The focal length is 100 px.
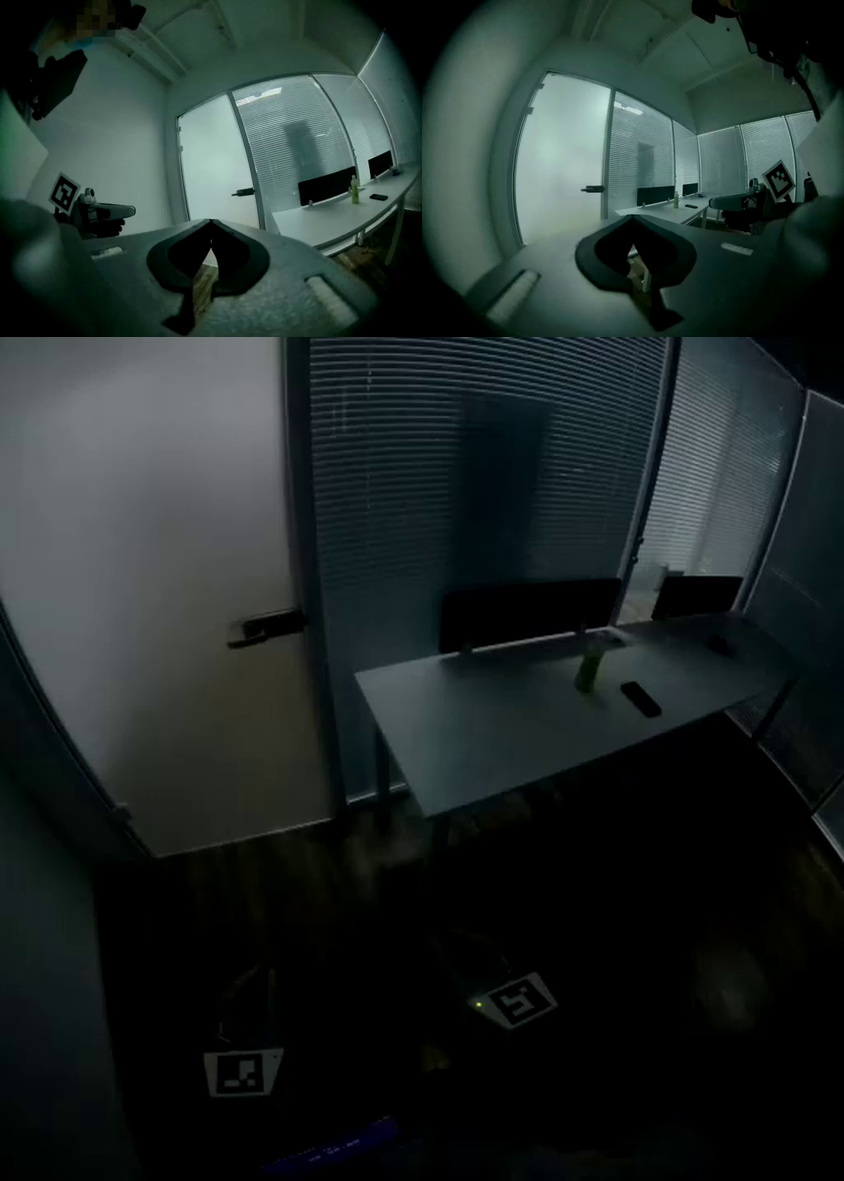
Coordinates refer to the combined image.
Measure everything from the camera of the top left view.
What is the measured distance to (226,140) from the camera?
1100 millimetres

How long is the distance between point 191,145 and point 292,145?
117.9 cm

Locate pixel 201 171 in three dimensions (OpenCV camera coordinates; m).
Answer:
(-0.125, 0.041, 1.208)

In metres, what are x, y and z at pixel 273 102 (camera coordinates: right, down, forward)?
(0.718, -0.752, 0.907)

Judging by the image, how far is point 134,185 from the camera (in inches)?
38.44

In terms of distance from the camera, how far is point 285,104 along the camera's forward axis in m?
0.848

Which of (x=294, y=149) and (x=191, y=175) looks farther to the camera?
(x=191, y=175)

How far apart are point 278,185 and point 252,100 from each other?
1006 mm

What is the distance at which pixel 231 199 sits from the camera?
1.025 metres

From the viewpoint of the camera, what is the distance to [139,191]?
101.4 centimetres

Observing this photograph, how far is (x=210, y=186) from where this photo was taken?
114.1 centimetres

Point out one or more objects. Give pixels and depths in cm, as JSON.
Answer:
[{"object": "handle", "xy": [243, 192], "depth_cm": 93.8}]

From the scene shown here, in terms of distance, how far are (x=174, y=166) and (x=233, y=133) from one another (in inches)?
36.15

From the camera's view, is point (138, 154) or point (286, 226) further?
point (138, 154)

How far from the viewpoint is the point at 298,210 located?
66.9cm

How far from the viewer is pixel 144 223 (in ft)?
3.138

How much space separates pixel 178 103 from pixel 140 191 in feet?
4.892

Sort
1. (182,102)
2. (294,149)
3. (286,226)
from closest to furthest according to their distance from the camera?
1. (286,226)
2. (294,149)
3. (182,102)
